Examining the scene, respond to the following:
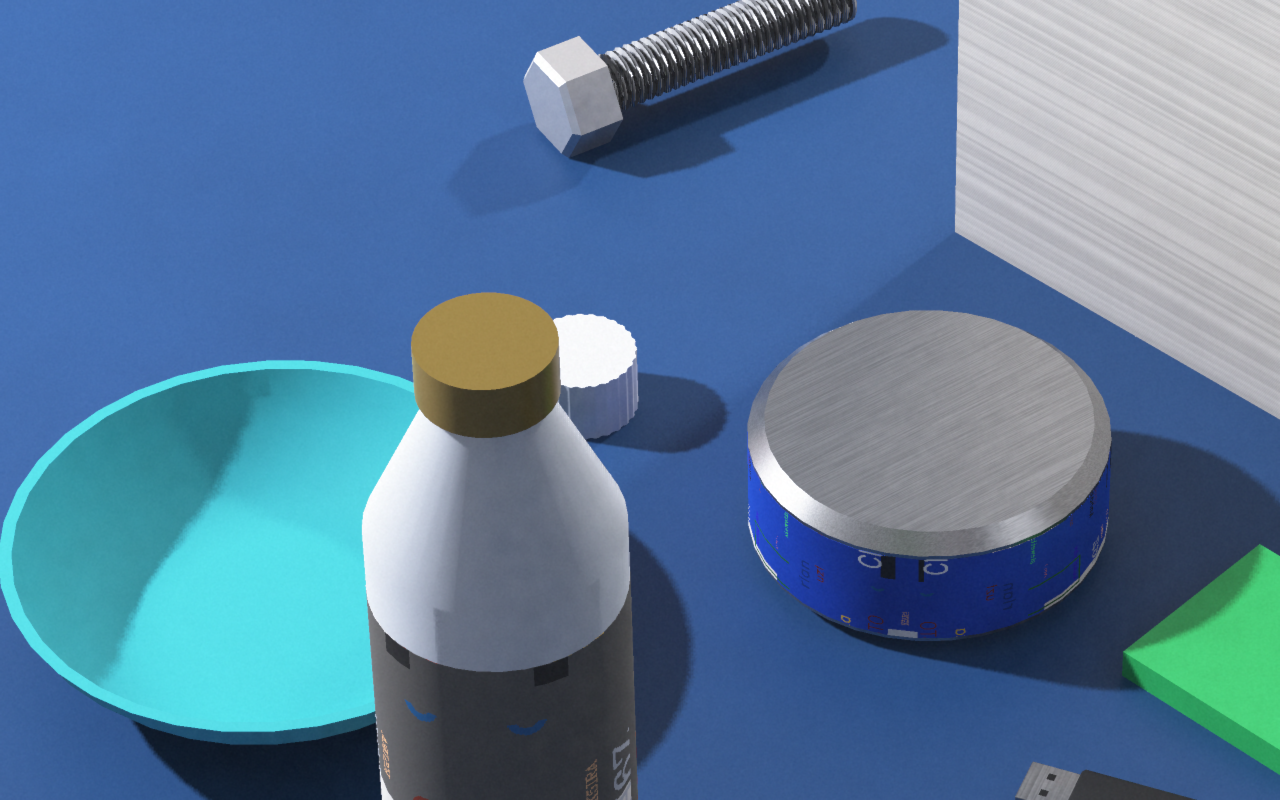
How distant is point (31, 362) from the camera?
55.16 inches

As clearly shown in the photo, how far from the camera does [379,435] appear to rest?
135.4 centimetres

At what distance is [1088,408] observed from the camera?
132.7cm

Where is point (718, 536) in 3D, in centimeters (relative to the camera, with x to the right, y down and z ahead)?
(1.9, 3.2, 134.9)

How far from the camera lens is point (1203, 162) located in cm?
134.6

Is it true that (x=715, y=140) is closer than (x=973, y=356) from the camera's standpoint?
No

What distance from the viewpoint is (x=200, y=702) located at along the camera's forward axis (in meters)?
1.306

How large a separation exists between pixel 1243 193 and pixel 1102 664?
0.389 feet

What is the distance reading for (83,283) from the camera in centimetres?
142.3

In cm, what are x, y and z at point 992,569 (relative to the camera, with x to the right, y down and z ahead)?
(8.1, 3.9, 130.3)

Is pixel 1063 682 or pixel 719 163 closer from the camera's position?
pixel 1063 682

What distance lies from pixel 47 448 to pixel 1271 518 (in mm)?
295

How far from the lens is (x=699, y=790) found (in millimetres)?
1287

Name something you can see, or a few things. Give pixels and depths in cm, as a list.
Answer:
- bolt [660,63]: 145.7 cm
- can [928,475]: 131.2 cm

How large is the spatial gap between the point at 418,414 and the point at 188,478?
19.6 cm

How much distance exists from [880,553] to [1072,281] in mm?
135

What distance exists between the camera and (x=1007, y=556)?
130.2 cm
